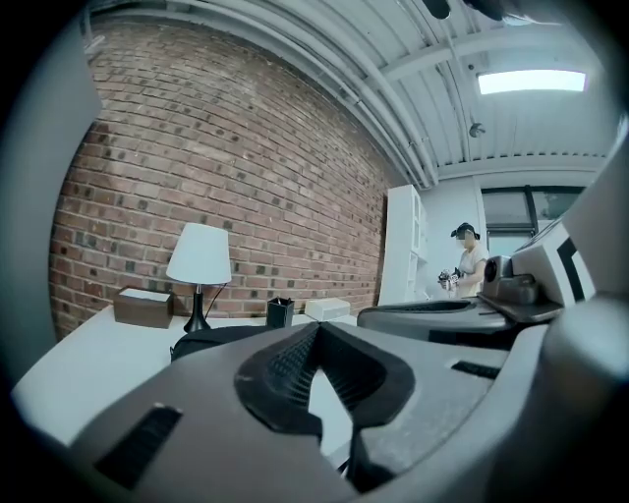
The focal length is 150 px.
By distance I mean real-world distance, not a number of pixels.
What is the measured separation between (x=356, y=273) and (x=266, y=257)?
0.754 m

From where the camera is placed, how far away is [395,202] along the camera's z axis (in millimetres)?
1344

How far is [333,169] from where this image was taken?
0.983 meters

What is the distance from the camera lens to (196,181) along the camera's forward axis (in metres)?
0.483

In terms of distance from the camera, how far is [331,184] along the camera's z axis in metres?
0.972

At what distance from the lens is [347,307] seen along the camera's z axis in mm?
855

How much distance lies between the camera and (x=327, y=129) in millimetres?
940

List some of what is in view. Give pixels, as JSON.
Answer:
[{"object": "person", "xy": [470, 264]}, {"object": "backpack", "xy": [212, 338]}]

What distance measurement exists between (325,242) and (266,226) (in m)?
0.399

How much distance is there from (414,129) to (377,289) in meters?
1.827

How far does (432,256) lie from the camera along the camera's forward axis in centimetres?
209.1

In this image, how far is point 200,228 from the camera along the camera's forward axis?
0.372 m

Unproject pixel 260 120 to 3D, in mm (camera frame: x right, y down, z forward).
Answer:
(-295, -709, 628)

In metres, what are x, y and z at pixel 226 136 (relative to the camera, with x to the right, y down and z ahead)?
(-0.416, -0.538, 0.534)

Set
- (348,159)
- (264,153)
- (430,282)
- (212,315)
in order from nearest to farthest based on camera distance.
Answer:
(212,315) < (264,153) < (348,159) < (430,282)

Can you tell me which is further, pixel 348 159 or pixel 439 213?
pixel 439 213

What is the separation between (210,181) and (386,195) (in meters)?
1.652

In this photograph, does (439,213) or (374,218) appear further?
(439,213)
